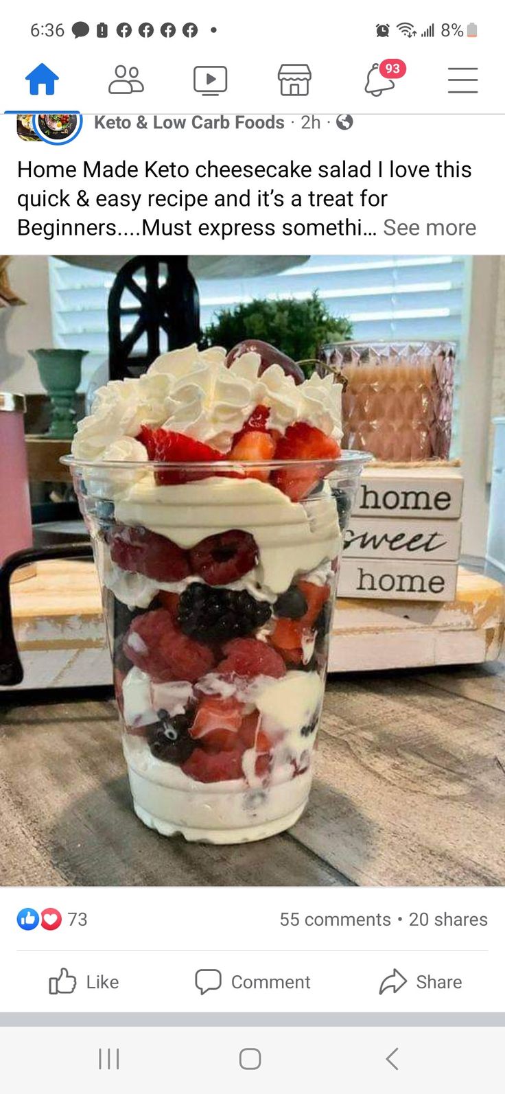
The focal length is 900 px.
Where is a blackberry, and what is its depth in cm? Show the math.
Position in the image: (220, 613)
Edge pixels: (178, 611), (270, 615)
Apparent span = √((270 − 178)² + (615 − 611)²) = 92 px
Physical span ≈ 3.0 cm
Depth = focal length × physical span ÷ apparent span = 900 × 3.0 ÷ 92 = 29.3 cm
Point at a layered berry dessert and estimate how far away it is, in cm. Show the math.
Position in the image: (219, 579)
Edge pixels: (215, 351), (223, 841)
Apparent span = √((223 − 215)² + (841 − 351)²) = 490 px
Physical span ≈ 16.6 cm
Depth = focal length × physical span ÷ apparent span = 900 × 16.6 ÷ 490 = 30.5 cm
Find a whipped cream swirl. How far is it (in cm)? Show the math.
Position in the image: (201, 403)
Edge pixels: (79, 423), (339, 388)
Apparent span = √((339 − 79)² + (423 − 388)²) = 262 px
Physical span ≈ 8.9 cm
Depth = focal length × physical span ÷ apparent span = 900 × 8.9 ÷ 262 = 30.6 cm
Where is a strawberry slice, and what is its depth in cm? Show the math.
Position in the image: (177, 454)
Edge pixels: (136, 436), (212, 471)
Apparent span = √((212 − 136)² + (471 − 436)²) = 84 px
Physical span ≈ 2.7 cm
Depth = focal length × physical span ÷ apparent span = 900 × 2.7 ÷ 84 = 28.9 cm
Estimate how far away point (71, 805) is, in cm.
33.6
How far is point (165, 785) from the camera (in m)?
0.32
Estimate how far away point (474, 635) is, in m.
0.47
